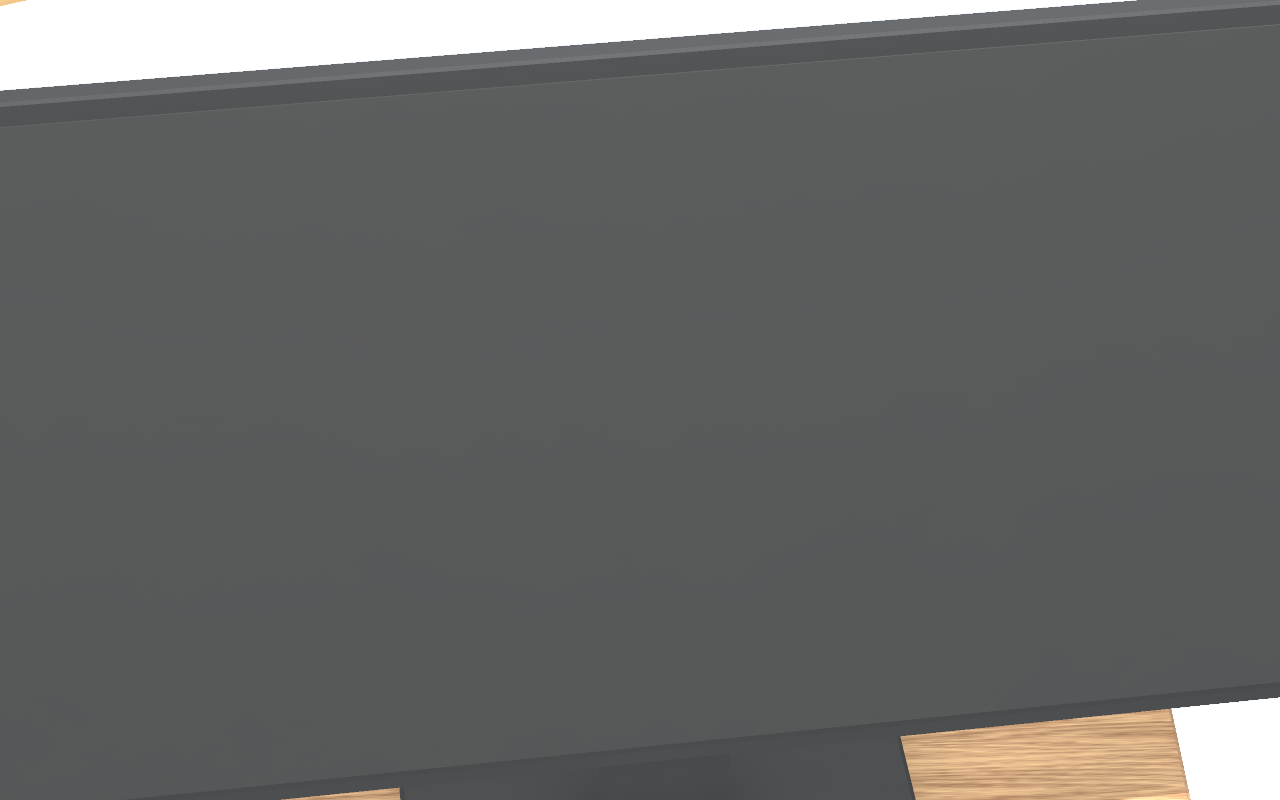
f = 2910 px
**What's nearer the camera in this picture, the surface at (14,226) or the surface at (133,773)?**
The surface at (14,226).

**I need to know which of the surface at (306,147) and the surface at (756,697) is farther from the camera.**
The surface at (756,697).

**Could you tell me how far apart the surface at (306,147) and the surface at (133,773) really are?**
325 millimetres.

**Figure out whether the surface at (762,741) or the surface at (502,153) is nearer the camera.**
The surface at (502,153).

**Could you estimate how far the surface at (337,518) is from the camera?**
1062 millimetres.

